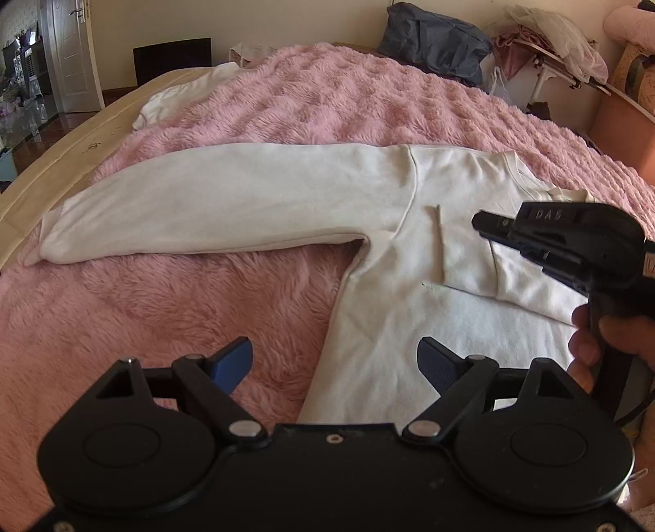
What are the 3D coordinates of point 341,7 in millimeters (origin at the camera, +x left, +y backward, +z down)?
(-20, -1175, -1360)

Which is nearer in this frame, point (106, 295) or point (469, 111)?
point (106, 295)

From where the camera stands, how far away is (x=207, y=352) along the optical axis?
0.641ft

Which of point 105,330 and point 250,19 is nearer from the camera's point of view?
point 105,330

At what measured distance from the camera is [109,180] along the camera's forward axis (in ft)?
0.953

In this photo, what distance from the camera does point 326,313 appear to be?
0.750 feet

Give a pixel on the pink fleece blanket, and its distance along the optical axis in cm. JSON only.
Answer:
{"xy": [172, 303], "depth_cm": 21.6}

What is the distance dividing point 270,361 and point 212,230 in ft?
0.429

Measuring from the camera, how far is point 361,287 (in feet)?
0.794

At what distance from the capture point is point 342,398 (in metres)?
0.184

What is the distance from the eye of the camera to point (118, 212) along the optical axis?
0.257 m

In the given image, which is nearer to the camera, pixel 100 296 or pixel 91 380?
pixel 91 380

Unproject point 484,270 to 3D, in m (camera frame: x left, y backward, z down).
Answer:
(-0.138, -0.264, 0.003)

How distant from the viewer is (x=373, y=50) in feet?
4.098

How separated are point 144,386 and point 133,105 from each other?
846 millimetres

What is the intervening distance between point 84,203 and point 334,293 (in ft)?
1.052

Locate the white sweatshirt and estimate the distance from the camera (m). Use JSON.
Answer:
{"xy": [389, 262], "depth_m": 0.259}

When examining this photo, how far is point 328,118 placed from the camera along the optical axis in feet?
1.344

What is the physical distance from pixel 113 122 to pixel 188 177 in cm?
51.3
